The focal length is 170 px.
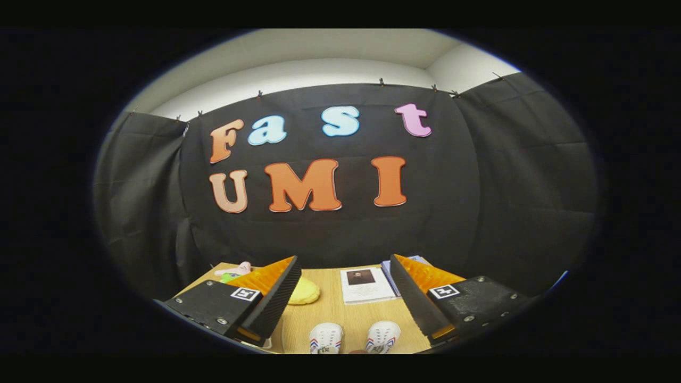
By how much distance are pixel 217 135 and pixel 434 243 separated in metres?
1.513

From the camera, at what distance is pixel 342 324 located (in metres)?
0.426

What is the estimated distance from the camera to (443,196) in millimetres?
872

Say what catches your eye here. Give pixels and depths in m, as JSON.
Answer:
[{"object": "wooden table", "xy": [330, 314], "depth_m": 0.477}]

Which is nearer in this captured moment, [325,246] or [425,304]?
[425,304]

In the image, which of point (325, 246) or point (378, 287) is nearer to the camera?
point (378, 287)

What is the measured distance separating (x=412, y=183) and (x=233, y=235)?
3.470ft

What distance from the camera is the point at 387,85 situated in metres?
0.841

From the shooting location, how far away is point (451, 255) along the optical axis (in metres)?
0.892

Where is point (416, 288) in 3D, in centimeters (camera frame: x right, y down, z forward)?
(4.3, 6.4, 8.8)

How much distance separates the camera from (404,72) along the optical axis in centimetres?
105.1

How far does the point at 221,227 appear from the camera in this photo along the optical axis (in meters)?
0.835

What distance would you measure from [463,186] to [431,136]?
0.382 m

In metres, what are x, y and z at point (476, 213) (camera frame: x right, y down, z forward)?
(0.826, 0.110, 0.880)

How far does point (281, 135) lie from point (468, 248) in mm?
1373

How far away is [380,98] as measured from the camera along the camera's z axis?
838 millimetres

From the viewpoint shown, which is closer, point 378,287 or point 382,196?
point 378,287

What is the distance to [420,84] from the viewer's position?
1055 millimetres
